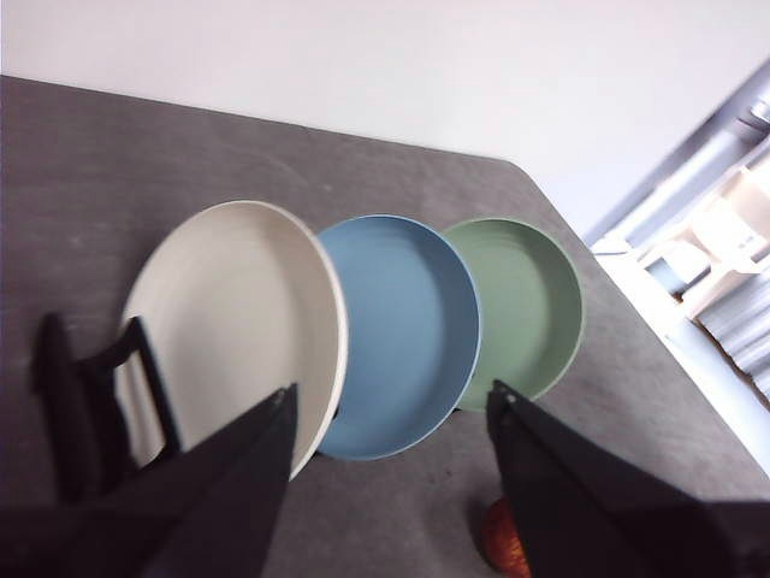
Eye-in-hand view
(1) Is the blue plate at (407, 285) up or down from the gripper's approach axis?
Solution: down
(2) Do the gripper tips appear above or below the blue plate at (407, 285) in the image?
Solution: below
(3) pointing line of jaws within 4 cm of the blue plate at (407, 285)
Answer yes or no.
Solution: no
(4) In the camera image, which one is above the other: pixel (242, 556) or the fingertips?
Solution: the fingertips
